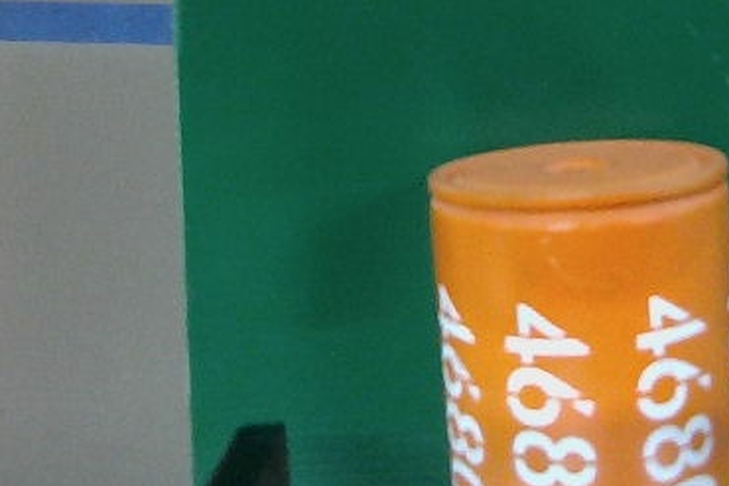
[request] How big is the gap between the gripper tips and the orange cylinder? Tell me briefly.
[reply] The fingertips are 4.9 centimetres from the orange cylinder.
